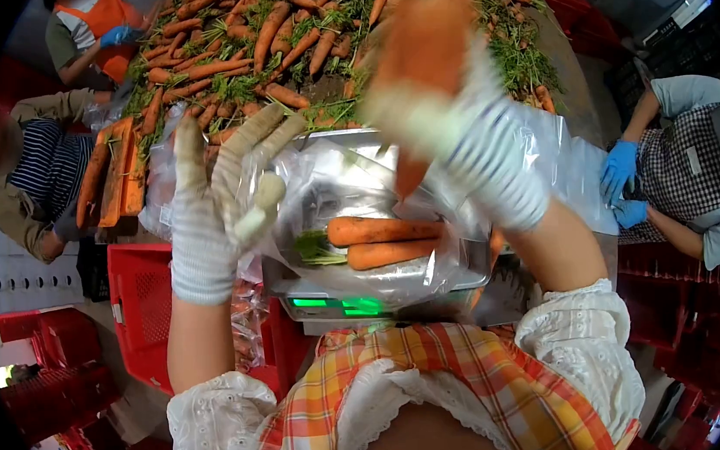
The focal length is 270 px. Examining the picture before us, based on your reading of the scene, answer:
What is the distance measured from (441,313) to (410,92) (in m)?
0.413

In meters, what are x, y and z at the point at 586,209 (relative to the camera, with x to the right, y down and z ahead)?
(0.525, -0.037, 0.453)

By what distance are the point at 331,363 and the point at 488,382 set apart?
16.4 cm

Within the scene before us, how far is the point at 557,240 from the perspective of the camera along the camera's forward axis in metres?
0.176

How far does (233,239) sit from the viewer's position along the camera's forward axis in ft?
0.634

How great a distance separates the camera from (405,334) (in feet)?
0.882

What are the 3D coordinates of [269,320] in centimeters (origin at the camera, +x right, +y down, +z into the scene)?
(-18.1, 18.9, 48.6)

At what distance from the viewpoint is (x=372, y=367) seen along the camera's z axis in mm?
226

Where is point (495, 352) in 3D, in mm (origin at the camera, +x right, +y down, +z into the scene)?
(132, 126, 215)

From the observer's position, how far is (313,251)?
36.4cm

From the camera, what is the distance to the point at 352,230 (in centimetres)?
35.2

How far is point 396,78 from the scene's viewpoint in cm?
10.7

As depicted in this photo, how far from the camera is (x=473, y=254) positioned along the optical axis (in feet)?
1.230

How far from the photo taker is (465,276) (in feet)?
1.188
